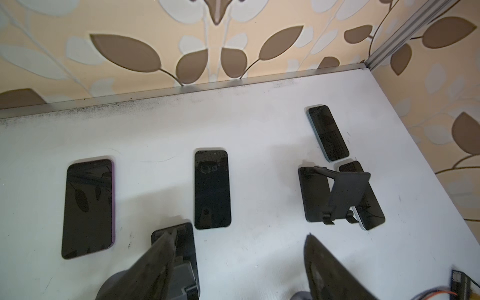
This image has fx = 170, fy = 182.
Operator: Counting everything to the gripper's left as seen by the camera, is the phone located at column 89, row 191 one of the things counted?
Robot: yes
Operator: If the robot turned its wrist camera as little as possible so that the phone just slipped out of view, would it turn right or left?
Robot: right
